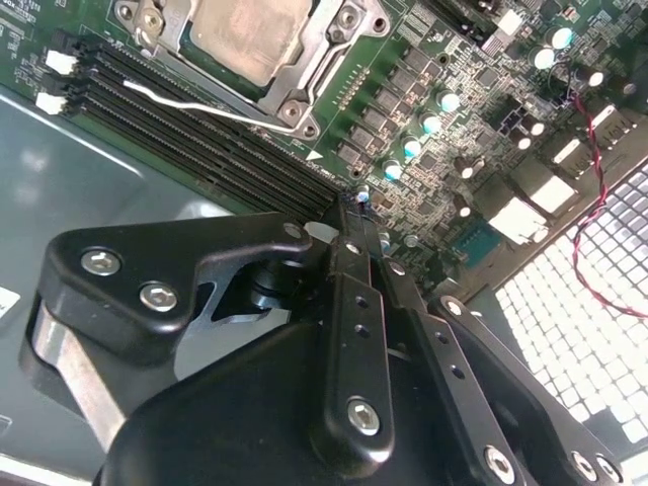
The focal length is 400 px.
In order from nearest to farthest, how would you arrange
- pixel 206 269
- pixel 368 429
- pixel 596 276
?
pixel 368 429 < pixel 206 269 < pixel 596 276

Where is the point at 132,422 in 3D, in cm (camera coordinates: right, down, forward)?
(-2.6, 2.5, 5.4)

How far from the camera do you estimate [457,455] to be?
0.065 metres

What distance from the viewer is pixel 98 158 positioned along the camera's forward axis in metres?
0.199

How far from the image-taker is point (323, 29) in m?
0.167

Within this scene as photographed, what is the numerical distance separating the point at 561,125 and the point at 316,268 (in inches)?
5.94

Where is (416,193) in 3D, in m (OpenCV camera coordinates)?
(0.050, -0.025, 0.213)

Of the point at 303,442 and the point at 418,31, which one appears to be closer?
the point at 303,442

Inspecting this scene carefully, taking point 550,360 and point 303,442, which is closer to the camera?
point 303,442

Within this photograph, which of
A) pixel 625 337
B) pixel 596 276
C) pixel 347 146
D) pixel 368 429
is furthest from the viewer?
pixel 347 146

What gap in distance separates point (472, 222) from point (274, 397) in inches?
7.12

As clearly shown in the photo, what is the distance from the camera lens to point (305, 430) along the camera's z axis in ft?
0.207

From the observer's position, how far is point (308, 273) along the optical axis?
114mm

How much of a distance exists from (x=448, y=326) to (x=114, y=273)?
0.075 metres

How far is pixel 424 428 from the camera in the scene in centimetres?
7.3

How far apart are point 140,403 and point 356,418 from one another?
34mm

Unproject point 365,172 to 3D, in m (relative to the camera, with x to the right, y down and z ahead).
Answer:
(0.022, -0.035, 0.208)

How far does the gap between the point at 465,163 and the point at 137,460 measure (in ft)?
0.610

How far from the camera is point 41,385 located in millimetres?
77

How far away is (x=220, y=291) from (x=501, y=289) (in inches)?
6.03

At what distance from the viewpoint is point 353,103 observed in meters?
0.189

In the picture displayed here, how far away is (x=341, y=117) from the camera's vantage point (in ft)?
0.633

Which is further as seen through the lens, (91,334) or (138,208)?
(138,208)
